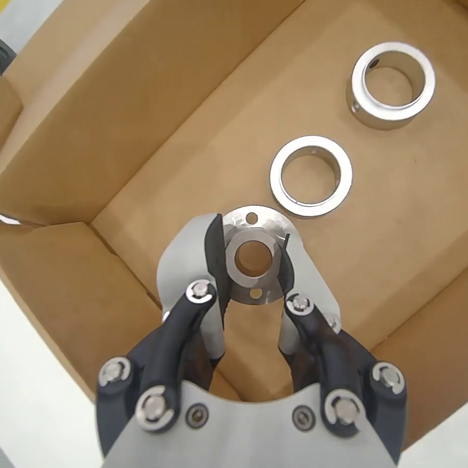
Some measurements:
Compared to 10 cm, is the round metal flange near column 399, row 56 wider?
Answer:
no
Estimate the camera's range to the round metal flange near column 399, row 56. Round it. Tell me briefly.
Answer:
Looks like 15 cm.
